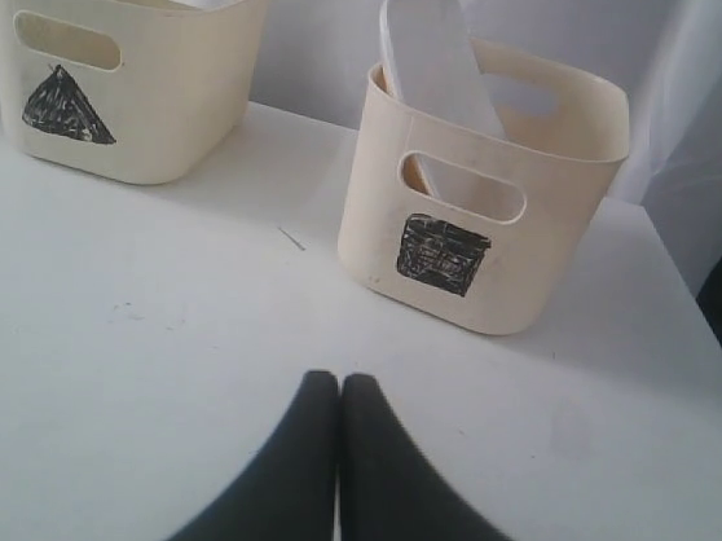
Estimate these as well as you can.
From the lens, the triangle bin @ (122, 64) is about 44.6cm away.
Looking through the camera, the square bin @ (484, 207) is about 43.6cm away.
Between the point at (14, 115) and the point at (593, 268), the one closer to the camera is the point at (14, 115).
A straight line from the triangle bin @ (122, 64) to the square bin @ (484, 207) would be 27.4cm long.
The point at (369, 192) has a depth from the camera of 43.7cm.
